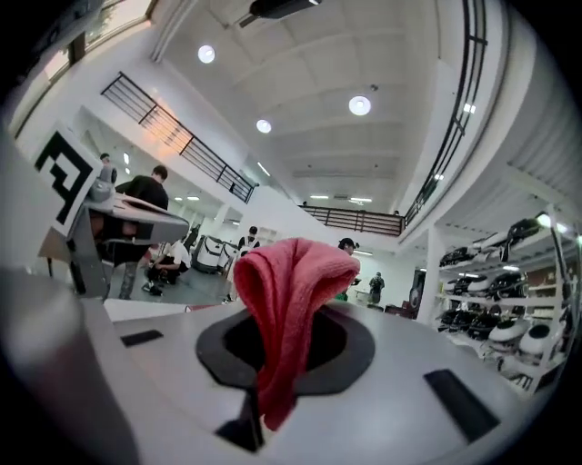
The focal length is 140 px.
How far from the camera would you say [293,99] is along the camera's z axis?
340.9 cm

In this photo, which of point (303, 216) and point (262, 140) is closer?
point (303, 216)

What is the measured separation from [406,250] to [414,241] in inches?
36.87

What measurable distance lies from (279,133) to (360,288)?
21.792ft

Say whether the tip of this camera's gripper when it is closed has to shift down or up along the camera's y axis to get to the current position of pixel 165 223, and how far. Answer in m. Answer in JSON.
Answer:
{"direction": "up", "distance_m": 0.056}

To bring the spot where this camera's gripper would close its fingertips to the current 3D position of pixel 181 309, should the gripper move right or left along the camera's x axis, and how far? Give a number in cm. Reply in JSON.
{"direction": "left", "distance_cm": 52.3}

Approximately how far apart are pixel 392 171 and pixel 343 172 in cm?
208.1

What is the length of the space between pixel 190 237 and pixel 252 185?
321.4 cm

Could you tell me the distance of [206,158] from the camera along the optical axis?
3655mm

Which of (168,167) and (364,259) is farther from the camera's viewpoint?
(364,259)

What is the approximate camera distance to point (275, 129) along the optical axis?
15.302 feet

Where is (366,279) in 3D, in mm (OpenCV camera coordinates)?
(2776, 1909, 4468)

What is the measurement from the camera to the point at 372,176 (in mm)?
5357

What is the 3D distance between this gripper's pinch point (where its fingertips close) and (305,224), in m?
3.950

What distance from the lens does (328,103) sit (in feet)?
10.712

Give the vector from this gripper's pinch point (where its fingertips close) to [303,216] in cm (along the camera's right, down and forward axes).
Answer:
(41.5, -37.1, 404.3)

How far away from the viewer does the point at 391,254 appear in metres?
4.290

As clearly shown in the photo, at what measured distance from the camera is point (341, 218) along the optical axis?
5.139 m

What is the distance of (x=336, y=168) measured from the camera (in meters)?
5.658

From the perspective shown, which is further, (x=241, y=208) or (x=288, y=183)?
(x=288, y=183)

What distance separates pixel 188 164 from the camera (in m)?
3.170

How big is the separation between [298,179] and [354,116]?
12.908 feet

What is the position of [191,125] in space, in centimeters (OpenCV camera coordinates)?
(-281.2, -290.1, 289.5)

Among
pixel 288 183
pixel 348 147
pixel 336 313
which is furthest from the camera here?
pixel 288 183

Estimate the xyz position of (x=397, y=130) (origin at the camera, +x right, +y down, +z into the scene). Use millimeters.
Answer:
(3486, -3130, 3204)

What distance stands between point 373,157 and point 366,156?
0.286 meters

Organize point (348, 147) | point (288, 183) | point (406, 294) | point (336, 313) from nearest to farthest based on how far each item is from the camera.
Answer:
point (336, 313)
point (406, 294)
point (348, 147)
point (288, 183)
